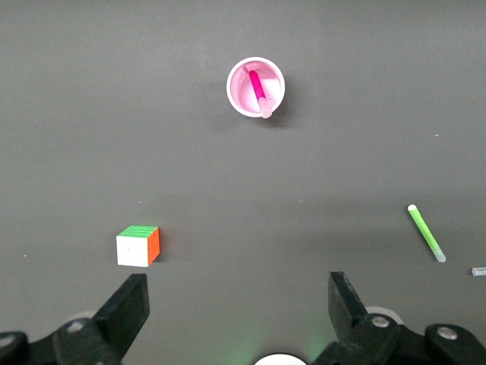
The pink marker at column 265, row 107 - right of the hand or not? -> Yes
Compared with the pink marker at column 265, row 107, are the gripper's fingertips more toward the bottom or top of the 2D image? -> Bottom
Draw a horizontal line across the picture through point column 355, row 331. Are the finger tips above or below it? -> Above
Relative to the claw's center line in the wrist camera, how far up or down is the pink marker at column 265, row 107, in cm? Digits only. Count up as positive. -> 13.8
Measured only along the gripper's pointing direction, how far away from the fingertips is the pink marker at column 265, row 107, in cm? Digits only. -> 32.1
